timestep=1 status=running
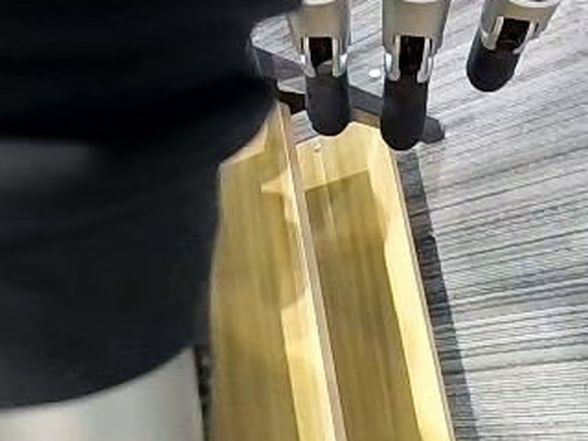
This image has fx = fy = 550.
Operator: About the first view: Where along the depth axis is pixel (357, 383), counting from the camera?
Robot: 22.4 in
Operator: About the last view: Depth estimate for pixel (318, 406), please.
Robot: 16.4 in
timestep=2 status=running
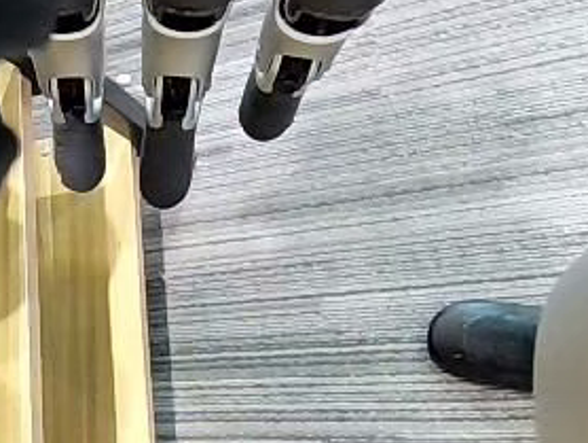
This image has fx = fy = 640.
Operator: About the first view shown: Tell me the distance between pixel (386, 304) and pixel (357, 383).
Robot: 3.2 in
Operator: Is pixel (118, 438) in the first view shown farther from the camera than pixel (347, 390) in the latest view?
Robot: Nope
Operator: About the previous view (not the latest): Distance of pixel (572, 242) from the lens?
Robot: 21.3 in
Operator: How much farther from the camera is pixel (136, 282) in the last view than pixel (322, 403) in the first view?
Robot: 4.8 in
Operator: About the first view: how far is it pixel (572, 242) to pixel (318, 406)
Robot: 12.3 in
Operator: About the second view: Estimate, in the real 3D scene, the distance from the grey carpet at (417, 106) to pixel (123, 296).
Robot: 12.0 in
